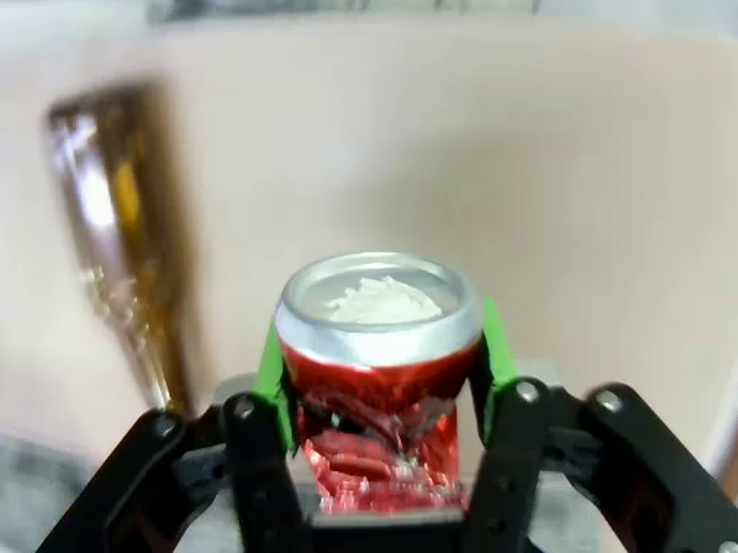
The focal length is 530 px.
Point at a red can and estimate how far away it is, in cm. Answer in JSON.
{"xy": [378, 369], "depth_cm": 10.9}
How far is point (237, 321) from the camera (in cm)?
28.7
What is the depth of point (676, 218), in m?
0.245
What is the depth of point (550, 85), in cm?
23.5
